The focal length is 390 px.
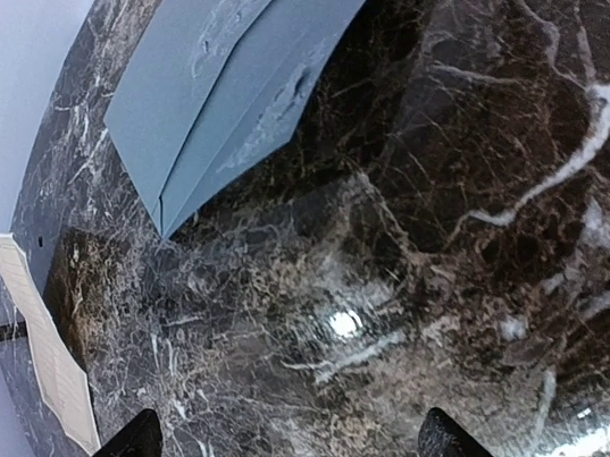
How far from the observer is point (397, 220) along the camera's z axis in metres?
0.134

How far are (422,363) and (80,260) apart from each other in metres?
0.277

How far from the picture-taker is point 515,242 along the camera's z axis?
0.364 ft

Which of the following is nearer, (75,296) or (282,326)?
(282,326)

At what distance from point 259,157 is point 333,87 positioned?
4.5cm

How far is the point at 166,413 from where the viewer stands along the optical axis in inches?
9.00

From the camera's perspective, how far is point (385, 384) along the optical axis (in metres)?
0.139

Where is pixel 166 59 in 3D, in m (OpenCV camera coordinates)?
(-0.078, -0.096, 0.197)

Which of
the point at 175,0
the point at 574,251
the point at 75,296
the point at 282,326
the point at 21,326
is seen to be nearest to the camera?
the point at 574,251

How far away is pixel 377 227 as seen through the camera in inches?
5.44

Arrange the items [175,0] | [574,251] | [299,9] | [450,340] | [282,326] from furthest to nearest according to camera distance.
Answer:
1. [175,0]
2. [282,326]
3. [299,9]
4. [450,340]
5. [574,251]

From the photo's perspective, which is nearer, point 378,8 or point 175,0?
point 378,8

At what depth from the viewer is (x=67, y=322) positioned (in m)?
0.320

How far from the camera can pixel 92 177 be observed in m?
0.263

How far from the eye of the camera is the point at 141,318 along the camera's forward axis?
0.234 m

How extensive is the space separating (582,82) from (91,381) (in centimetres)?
39.6

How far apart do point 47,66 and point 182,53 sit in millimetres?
253

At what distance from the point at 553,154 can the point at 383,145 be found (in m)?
0.059

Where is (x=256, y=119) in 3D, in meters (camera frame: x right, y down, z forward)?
(-0.021, -0.047, 0.162)

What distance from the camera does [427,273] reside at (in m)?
0.128

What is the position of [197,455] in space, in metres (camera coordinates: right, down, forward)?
(-0.068, 0.146, 0.214)

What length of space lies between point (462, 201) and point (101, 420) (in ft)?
1.169

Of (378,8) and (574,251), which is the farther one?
(378,8)
